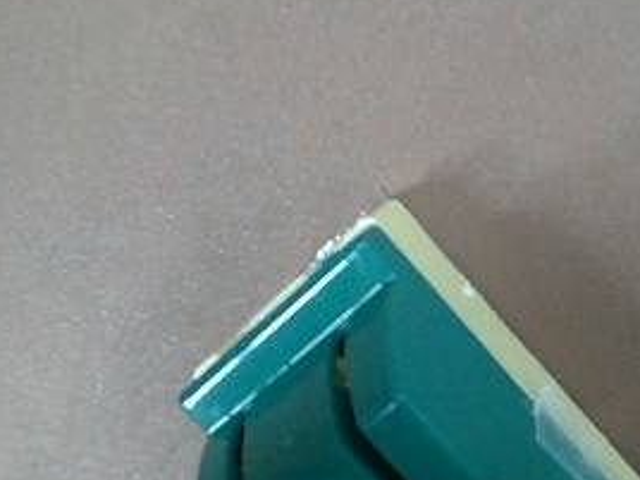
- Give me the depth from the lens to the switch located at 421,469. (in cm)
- About 11.6 centimeters.
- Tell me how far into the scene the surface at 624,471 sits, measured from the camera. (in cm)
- 15.0 centimeters or so.
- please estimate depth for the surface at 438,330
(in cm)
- Approximately 13.3 centimeters.
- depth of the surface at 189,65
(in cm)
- I'd estimate 16.3 centimeters.
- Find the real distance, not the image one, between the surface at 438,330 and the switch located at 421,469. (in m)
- That's roughly 0.024 meters.
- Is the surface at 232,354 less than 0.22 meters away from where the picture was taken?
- Yes
